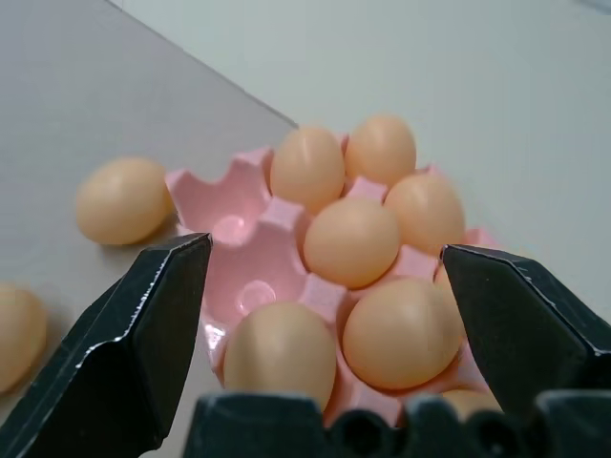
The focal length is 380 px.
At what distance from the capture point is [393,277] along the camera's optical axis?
0.511 ft

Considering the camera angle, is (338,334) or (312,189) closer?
(338,334)

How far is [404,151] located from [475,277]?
12.7 centimetres

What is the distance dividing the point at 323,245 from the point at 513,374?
0.312ft

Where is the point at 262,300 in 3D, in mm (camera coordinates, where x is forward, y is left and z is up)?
(172, 18, -33)

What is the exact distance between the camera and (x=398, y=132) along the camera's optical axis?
20.3cm

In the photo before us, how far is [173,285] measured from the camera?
0.071 metres

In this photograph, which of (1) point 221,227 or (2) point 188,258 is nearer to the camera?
(2) point 188,258

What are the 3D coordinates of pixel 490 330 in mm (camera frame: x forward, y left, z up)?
(81, -41, -22)

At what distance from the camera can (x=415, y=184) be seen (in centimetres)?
17.7

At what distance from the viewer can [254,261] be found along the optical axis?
0.176 metres

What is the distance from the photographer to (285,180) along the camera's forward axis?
7.26 inches

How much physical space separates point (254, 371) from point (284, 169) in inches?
3.86

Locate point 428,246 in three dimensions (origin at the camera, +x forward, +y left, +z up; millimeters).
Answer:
(169, -57, -8)

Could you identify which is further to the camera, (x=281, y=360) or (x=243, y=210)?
(x=243, y=210)

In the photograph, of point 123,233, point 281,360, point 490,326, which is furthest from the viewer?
point 123,233

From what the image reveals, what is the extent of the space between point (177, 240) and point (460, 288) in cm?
7.1

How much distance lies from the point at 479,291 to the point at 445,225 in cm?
9.2

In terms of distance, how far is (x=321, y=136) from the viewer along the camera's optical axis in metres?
0.192

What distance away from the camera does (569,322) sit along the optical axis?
6.1cm

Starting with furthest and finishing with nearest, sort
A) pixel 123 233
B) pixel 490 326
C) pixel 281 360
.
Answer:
pixel 123 233, pixel 281 360, pixel 490 326

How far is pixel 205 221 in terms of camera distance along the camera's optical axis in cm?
19.5

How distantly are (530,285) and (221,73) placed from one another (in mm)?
277
